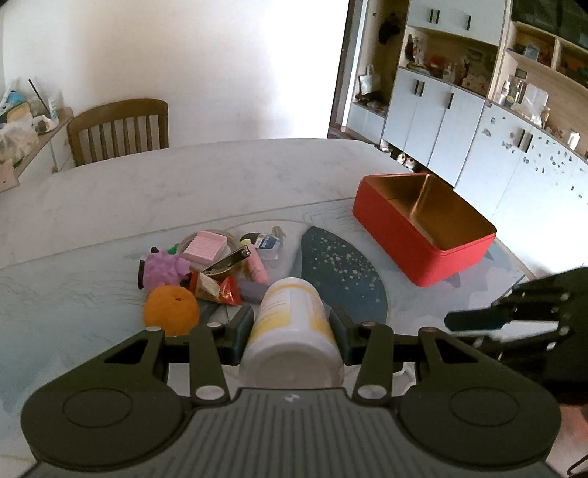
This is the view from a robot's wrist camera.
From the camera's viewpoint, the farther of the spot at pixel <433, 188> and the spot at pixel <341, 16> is the spot at pixel <341, 16>.
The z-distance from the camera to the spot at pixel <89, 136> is 86.1 centimeters.
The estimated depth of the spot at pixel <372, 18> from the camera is 224.4 centimeters.
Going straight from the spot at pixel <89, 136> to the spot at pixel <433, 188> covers 122.6 centimeters.
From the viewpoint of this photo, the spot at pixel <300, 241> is 38.1 centimeters away.
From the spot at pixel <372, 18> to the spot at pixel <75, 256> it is 335.2 centimeters.
